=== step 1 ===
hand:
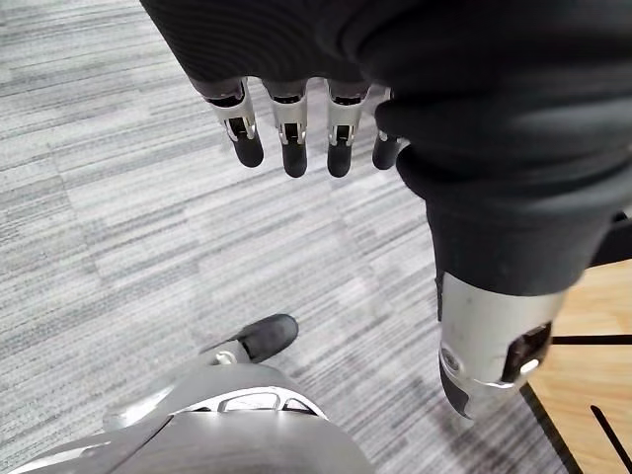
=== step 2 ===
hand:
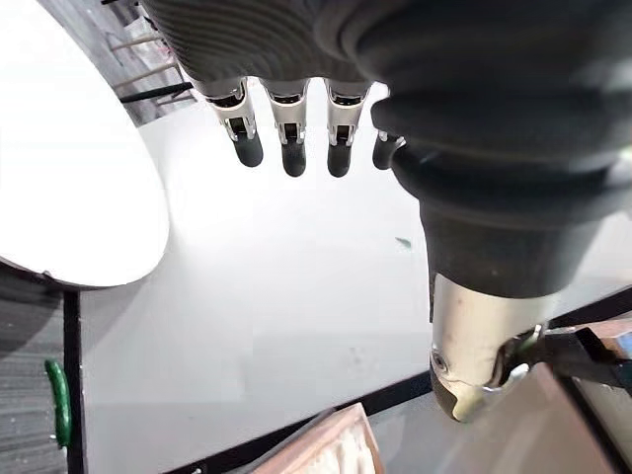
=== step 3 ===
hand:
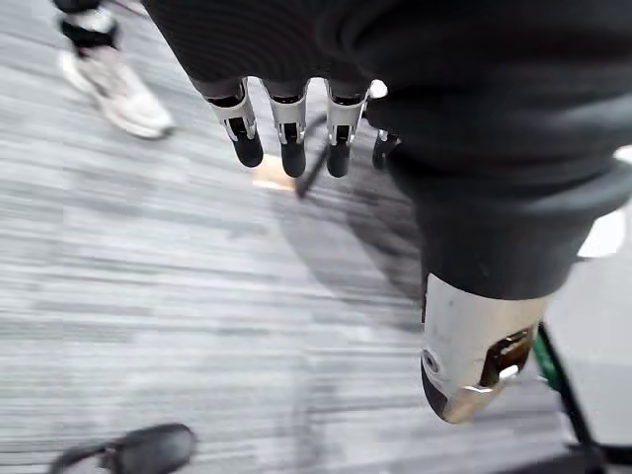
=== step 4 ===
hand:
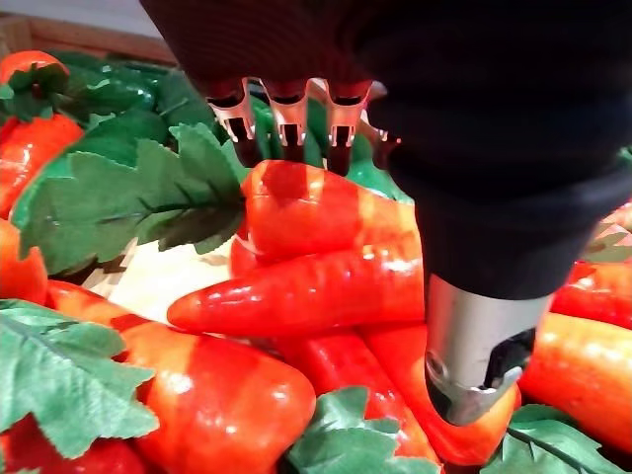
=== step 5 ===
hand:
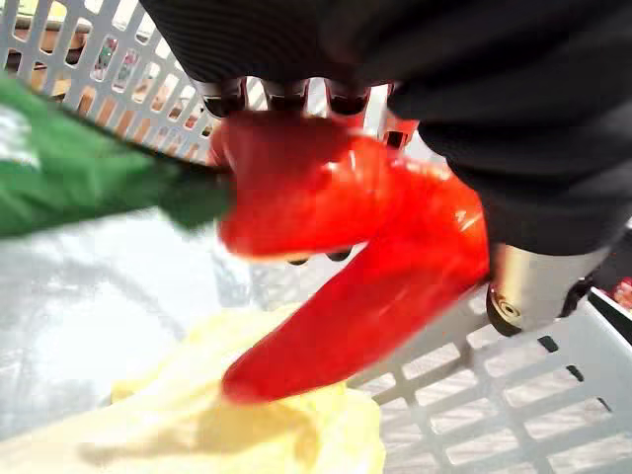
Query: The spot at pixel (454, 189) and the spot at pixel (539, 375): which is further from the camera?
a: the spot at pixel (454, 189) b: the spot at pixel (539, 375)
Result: b
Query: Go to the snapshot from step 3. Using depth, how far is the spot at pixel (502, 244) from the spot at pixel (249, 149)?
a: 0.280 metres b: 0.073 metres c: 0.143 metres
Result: c
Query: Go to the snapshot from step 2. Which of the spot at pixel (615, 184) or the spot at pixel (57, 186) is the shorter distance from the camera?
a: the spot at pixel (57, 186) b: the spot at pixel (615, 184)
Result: b
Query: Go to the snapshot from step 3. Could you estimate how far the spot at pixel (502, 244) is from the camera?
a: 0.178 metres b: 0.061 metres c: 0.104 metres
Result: b
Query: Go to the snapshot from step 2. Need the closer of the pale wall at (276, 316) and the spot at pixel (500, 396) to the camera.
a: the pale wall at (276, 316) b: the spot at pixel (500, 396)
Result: b
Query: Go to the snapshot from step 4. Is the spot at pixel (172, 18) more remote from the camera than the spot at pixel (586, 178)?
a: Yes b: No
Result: a
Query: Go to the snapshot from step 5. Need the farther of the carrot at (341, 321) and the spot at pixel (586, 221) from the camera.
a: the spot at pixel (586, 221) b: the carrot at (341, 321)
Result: b
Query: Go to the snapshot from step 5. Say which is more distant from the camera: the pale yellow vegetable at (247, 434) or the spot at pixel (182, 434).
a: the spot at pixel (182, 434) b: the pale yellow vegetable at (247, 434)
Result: b
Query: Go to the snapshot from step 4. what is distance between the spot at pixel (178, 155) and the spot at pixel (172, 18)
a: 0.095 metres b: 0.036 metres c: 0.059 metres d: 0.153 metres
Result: b
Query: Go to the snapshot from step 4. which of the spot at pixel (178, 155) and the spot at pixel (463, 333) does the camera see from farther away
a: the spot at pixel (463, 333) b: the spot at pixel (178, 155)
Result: b
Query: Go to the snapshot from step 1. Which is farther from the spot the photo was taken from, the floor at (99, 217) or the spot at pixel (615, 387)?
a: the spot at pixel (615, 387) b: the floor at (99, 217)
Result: b
